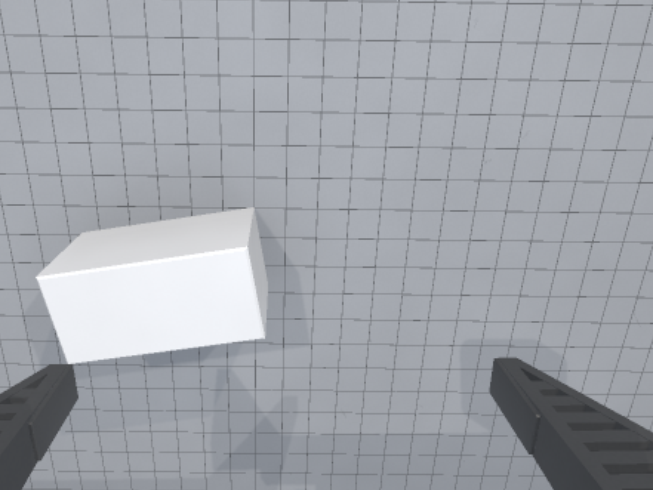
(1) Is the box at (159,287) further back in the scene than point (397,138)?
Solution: No
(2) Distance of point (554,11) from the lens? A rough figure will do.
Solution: Roughly 17 cm
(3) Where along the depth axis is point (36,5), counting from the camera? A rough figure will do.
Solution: Roughly 16 cm
